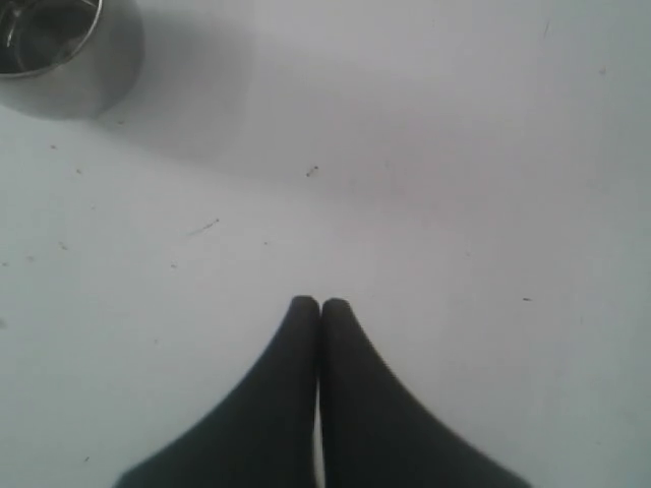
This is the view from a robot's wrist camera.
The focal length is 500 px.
3D dist point (580, 441) to point (561, 71) (cm): 22.3
3D distance between point (470, 243) and point (446, 452) (cm): 24.1
point (446, 452)/point (474, 145) closer to camera: point (446, 452)
estimated depth of point (470, 243) (cm): 29.7
point (561, 71) distance from viewpoint (cm): 31.2
distance camera to point (199, 305) (cm): 27.1
